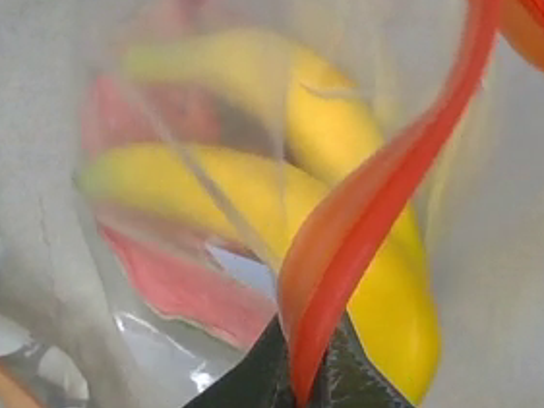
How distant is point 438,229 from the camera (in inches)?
14.10

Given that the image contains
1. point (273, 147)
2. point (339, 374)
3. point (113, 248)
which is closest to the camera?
point (339, 374)

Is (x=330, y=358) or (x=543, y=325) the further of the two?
(x=543, y=325)

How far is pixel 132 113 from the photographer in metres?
0.351

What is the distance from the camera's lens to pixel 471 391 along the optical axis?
35.8 cm

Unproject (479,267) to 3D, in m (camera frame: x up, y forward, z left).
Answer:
(-0.031, 0.358, -0.101)

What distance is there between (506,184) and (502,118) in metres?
0.032

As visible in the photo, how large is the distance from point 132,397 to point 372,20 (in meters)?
0.210

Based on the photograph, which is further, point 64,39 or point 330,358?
point 64,39

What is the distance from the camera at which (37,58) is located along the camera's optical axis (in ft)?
1.175

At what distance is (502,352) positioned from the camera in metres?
0.358

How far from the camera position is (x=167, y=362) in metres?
0.358

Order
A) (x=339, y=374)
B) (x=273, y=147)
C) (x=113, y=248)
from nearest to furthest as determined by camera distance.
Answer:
(x=339, y=374) < (x=273, y=147) < (x=113, y=248)

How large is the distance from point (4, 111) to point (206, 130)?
0.315ft

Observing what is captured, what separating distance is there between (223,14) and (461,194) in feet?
0.465

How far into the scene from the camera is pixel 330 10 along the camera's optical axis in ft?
1.169

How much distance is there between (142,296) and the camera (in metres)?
0.357

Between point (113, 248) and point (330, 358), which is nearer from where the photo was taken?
point (330, 358)

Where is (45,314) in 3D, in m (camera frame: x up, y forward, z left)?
(-0.050, 0.358, 0.102)

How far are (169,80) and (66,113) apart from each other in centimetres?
5.1

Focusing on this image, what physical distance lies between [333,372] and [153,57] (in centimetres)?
27.5

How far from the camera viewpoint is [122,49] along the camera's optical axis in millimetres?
358

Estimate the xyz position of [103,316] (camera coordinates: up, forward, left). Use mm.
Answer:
(-51, 358, 76)
